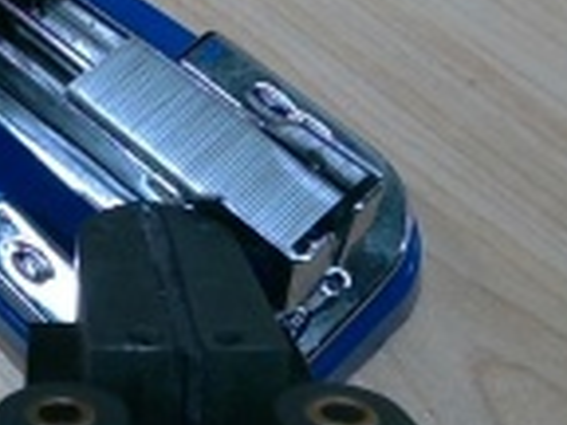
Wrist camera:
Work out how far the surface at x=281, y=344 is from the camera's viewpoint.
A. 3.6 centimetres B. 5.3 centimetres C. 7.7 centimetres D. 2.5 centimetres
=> C
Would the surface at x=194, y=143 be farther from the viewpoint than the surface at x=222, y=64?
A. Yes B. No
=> B
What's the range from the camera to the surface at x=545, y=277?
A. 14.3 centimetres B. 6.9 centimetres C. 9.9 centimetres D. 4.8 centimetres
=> A
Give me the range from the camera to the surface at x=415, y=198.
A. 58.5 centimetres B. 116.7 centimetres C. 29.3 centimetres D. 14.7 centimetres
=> D
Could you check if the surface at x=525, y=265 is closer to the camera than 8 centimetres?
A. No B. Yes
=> A
